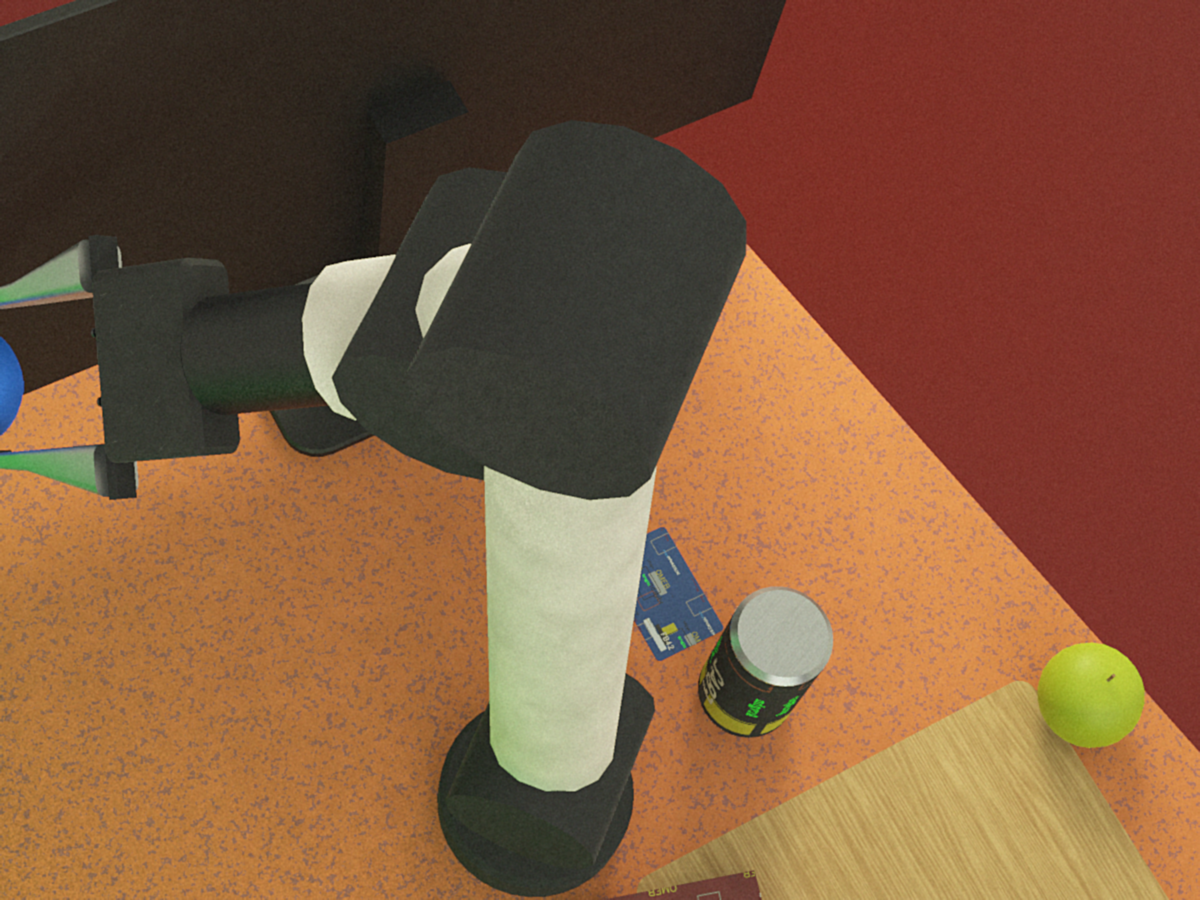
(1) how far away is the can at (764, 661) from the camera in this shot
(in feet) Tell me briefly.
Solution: Close to 4.0 ft.
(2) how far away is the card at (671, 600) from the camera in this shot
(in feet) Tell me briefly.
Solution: Close to 4.5 ft.
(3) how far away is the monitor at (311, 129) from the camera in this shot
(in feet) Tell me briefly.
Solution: Close to 3.8 ft.
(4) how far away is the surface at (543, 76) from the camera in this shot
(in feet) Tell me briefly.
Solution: Close to 4.1 ft.
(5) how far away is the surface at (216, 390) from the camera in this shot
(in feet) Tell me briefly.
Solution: Close to 3.1 ft.
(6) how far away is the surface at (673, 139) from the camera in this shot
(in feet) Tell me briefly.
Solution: Close to 8.2 ft.
